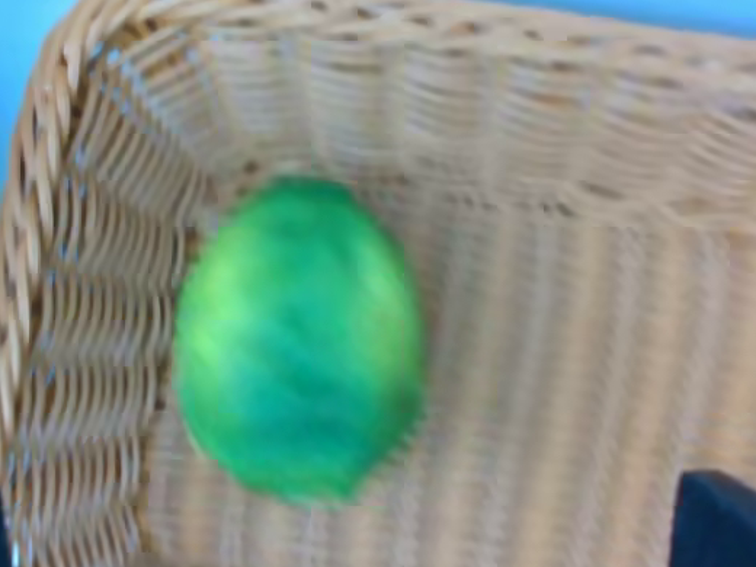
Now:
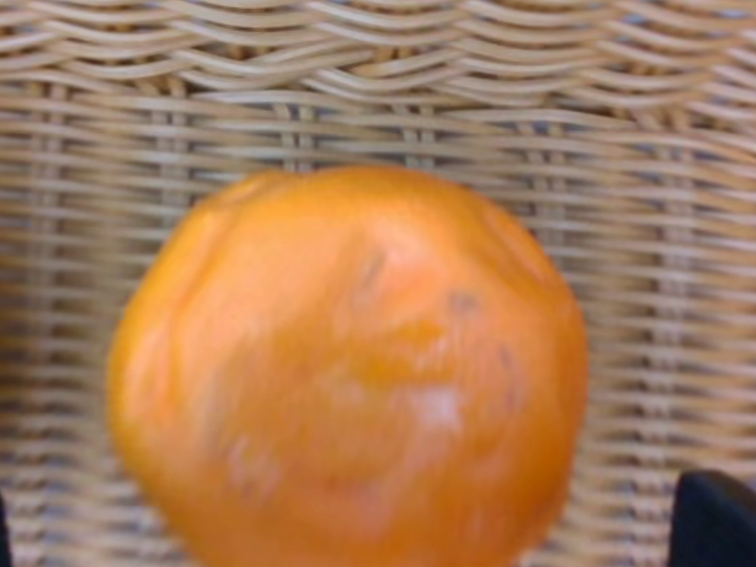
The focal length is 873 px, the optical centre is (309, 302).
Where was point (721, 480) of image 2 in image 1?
on the gripper
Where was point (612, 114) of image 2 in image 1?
out of view
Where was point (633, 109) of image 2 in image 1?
out of view
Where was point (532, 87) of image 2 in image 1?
out of view
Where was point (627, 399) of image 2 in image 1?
out of view
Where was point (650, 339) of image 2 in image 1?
out of view
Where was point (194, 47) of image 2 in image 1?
[574, 184]
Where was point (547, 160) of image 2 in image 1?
out of view
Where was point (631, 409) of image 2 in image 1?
out of view
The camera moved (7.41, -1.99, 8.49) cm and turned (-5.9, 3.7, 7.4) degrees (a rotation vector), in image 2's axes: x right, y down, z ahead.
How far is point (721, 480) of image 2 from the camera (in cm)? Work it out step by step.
Same point in image 1: it moves with the camera, so can't triangulate
Estimated depth ≈ 11.2 cm
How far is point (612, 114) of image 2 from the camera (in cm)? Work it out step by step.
Same point in image 1: out of view, so can't triangulate
Estimated depth ≈ 17.2 cm
